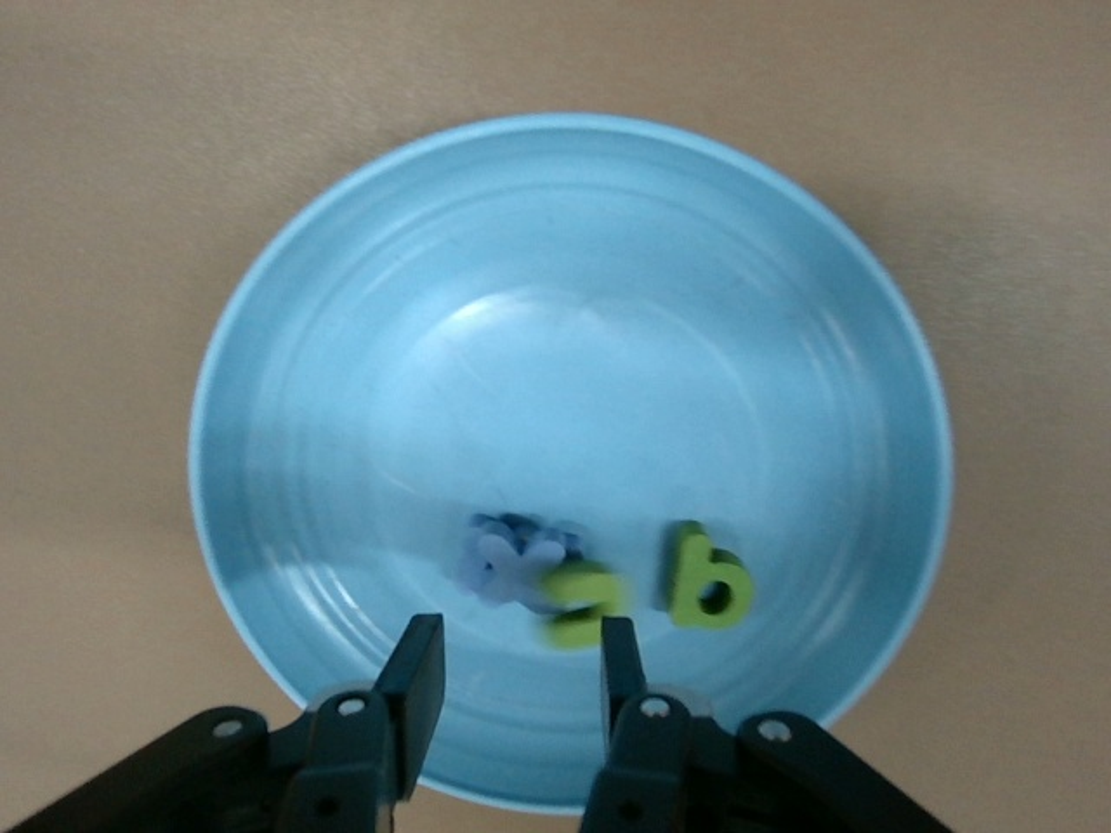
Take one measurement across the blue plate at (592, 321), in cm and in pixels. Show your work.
Real size ≈ 19.2 cm
Edge pixels: (212, 573), (916, 331)
Size in pixels = √((916 - 212)² + (573 - 331)²) = 744 px
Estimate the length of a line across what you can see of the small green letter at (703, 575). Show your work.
Real size ≈ 2.3 cm
Edge pixels: (672, 573), (750, 578)
Size in pixels = √((750 - 672)² + (578 - 573)²) = 78 px
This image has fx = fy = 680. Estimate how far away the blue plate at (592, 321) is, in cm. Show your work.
Depth = focal length · real size / size in pixels = 680 · 19.2 / 744 = 17.5 cm
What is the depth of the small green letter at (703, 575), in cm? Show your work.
Depth = focal length · real size / size in pixels = 680 · 2.3 / 78 = 20.1 cm
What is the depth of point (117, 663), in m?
0.228
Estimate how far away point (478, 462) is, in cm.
19.6
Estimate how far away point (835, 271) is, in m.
0.159
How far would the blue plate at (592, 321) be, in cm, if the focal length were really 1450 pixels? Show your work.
Depth = focal length · real size / size in pixels = 1450 · 19.2 / 744 = 37.4 cm
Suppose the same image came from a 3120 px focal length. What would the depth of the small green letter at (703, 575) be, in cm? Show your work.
Depth = focal length · real size / size in pixels = 3120 · 2.3 / 78 = 92.0 cm
